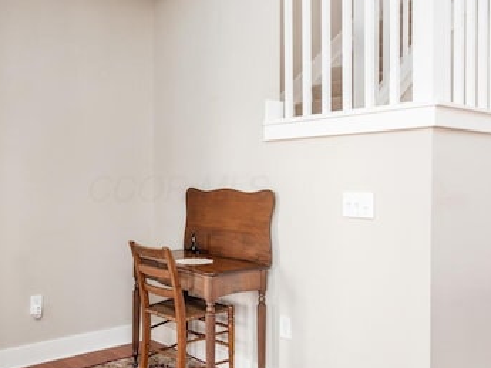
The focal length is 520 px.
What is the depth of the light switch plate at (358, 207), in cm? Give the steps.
Edges: (342, 205), (374, 205)
Actual span: about 15.0 cm
Apparent span = 374 - 342 = 32 px
Depth = focal length * actual span / apparent span = 520 * 15.0 / 32 = 243.8 cm
